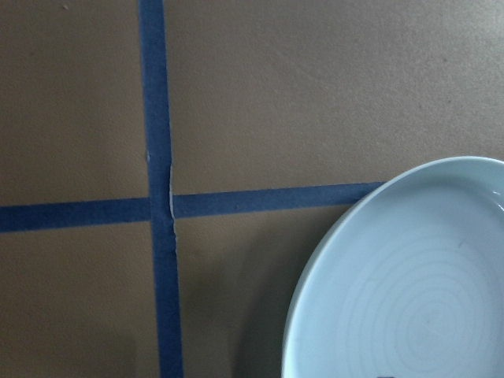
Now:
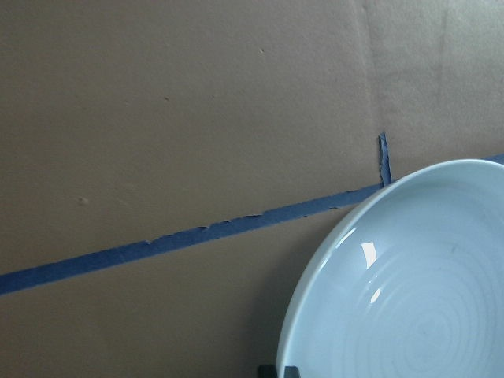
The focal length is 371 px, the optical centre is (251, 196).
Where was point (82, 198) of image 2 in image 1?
out of view
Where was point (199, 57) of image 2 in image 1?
out of view
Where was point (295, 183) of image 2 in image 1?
out of view
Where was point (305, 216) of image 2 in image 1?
out of view
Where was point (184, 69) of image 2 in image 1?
out of view
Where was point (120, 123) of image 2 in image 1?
out of view
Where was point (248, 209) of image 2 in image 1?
out of view
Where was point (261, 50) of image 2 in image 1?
out of view
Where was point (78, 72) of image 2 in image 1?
out of view
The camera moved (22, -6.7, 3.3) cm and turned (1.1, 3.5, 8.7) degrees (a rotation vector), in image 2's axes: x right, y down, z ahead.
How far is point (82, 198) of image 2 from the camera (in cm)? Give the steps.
In image 1: out of view, so can't triangulate
Depth ≈ 19.4 cm
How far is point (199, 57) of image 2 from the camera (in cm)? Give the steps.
In image 1: out of view, so can't triangulate
Depth ≈ 21.7 cm
